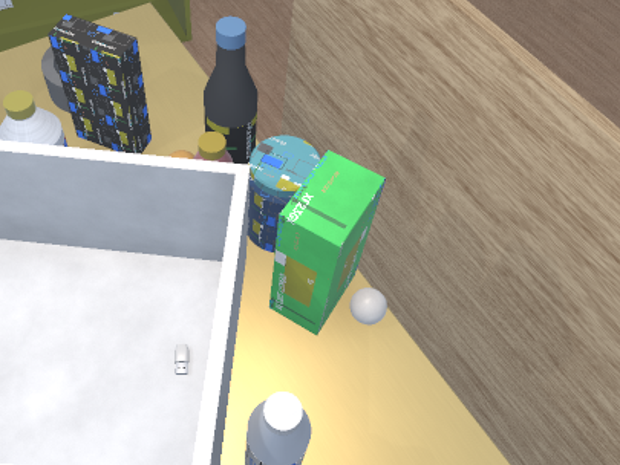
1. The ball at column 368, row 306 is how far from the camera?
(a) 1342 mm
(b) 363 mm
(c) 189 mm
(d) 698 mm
(d)
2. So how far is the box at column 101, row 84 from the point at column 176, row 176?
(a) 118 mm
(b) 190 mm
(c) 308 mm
(b)
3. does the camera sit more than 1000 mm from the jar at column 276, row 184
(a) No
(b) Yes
(a)
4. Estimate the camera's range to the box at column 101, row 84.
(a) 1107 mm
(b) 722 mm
(b)
